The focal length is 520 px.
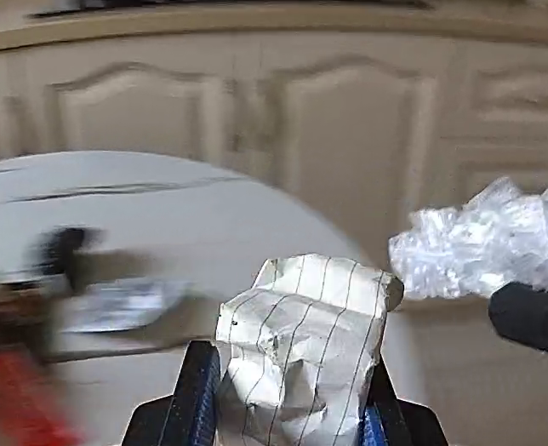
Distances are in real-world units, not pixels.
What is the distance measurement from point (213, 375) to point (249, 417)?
1.2 centimetres

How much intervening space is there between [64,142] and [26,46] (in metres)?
0.187

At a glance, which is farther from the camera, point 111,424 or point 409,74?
point 409,74

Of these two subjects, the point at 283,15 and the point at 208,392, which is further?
the point at 283,15

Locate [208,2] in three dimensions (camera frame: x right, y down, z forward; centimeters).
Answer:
(-11.1, -36.8, 84.1)

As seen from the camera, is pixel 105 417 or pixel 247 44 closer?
pixel 105 417

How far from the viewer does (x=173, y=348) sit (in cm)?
30.2

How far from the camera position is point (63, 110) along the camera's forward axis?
2.840ft

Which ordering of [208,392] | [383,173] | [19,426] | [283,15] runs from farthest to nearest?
[383,173]
[283,15]
[19,426]
[208,392]

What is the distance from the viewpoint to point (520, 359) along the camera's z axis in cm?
115.8

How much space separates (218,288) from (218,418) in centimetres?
23.9

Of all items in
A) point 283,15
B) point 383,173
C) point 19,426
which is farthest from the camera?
point 383,173

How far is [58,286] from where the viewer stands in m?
0.332

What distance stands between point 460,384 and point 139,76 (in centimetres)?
90.8

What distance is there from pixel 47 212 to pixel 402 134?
0.714 meters

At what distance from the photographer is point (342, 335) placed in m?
0.114

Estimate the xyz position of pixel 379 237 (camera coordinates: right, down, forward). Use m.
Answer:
(0.217, 0.029, 1.099)

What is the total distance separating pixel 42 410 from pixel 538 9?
1.218 meters

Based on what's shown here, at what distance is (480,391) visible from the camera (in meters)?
1.081

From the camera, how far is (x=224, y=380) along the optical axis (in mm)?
115

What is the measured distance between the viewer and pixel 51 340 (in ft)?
0.992

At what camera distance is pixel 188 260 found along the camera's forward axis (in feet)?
1.230

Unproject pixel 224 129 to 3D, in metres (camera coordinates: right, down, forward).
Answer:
(-0.087, -0.163, 0.930)
